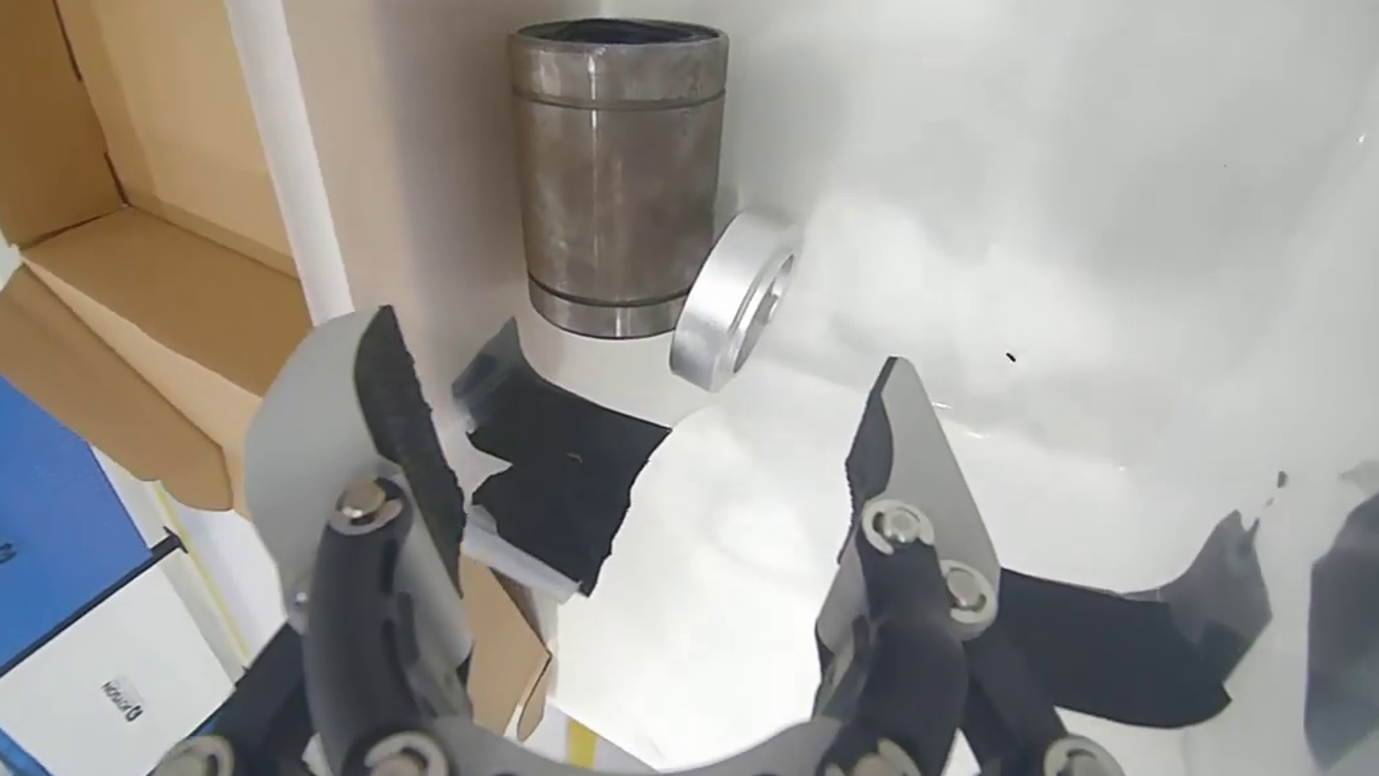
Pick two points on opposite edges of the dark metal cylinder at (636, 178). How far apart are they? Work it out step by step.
Physical size ~ 4.6 cm
Edge pixels: (520, 178), (716, 178)
Size in the image = 716 - 520 = 196 px
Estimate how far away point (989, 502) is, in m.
0.191
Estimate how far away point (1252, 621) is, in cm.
10.8
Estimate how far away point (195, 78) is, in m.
0.275
